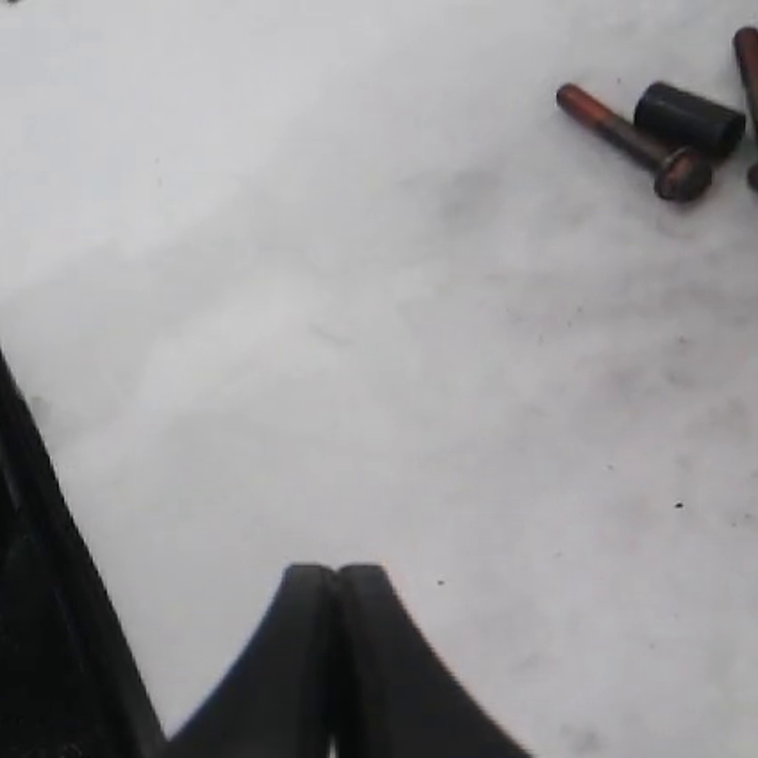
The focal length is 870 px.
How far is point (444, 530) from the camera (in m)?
0.299
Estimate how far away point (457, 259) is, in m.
0.339
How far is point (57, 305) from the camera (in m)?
0.429
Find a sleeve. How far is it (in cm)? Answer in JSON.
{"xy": [689, 116], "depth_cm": 30.4}
